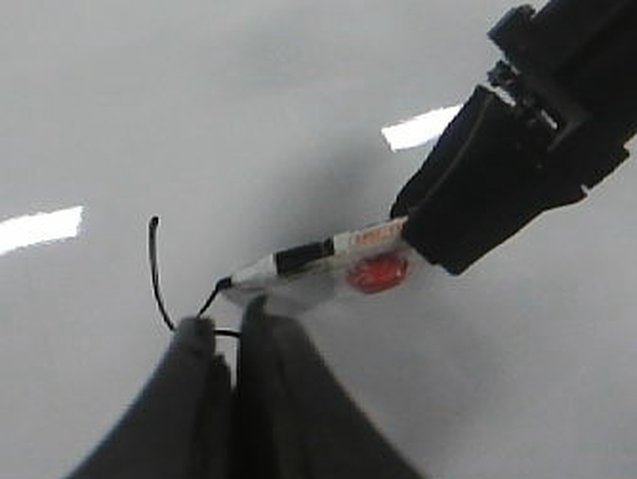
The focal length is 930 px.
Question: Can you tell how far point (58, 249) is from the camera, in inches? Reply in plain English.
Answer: The camera sees point (58, 249) at a depth of 16 in.

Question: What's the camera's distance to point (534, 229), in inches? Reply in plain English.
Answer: Point (534, 229) is at a depth of 21 in.

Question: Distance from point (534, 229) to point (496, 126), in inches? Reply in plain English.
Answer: Taking depth into account, point (496, 126) and point (534, 229) are 6 in apart.

